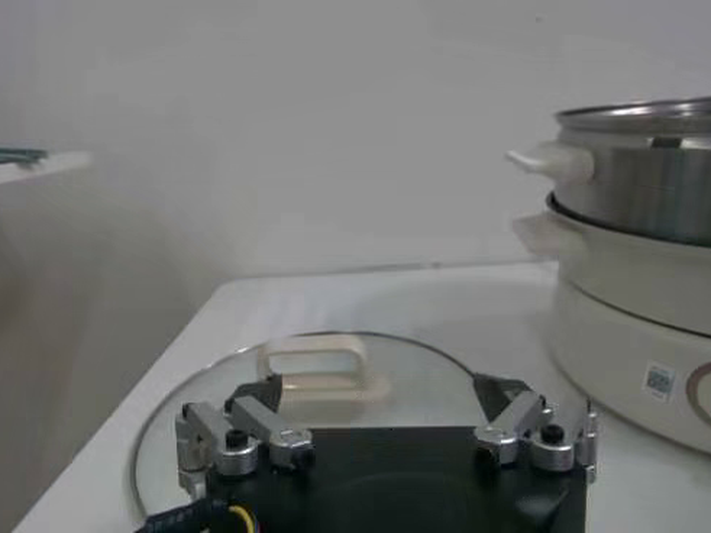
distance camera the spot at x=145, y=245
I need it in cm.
71 centimeters
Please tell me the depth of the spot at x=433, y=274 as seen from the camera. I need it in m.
0.68 meters
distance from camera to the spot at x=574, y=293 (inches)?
15 inches
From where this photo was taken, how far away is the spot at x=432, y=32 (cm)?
60 centimeters
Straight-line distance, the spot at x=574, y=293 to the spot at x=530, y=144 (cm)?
34 centimeters
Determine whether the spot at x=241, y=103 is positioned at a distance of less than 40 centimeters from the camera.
no
